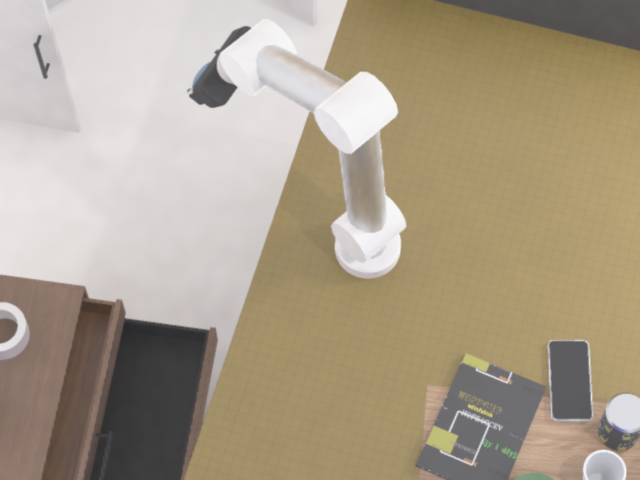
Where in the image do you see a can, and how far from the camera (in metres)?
(620, 422), 2.970 metres

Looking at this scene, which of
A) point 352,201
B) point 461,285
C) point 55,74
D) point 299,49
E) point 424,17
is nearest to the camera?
point 352,201

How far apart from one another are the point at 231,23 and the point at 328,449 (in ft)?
5.377

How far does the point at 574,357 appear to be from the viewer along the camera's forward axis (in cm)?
312.9

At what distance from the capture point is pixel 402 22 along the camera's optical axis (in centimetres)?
344.2

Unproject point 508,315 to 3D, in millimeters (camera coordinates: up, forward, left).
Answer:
(-139, 3175, -348)

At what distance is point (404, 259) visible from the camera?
3224 millimetres

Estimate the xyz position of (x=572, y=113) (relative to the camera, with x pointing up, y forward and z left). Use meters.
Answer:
(0.247, 3.352, -0.492)

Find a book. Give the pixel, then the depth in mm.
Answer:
(481, 423), 3075 mm

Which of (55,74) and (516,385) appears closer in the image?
(516,385)

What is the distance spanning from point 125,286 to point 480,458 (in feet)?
4.314

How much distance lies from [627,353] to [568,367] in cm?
11.5

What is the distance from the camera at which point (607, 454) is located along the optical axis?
9.752 feet

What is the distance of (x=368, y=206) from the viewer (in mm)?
3009

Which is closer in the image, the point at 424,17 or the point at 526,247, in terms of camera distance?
the point at 526,247

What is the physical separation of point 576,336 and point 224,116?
141.8 centimetres

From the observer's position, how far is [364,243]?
10.129 ft

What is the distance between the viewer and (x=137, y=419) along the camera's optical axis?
3667mm

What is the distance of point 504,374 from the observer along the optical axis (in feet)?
10.214
